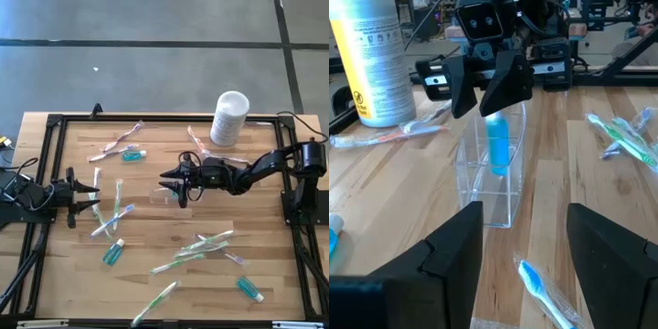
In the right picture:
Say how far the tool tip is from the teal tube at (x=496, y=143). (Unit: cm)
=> 26.3 centimeters
